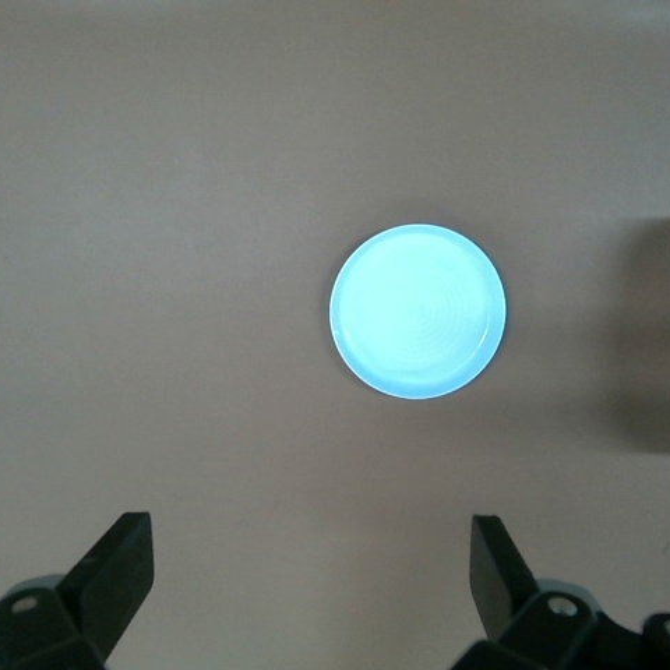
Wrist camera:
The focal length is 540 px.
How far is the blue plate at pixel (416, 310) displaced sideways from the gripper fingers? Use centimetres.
right 8.7
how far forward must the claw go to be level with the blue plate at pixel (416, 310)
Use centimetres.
43.0
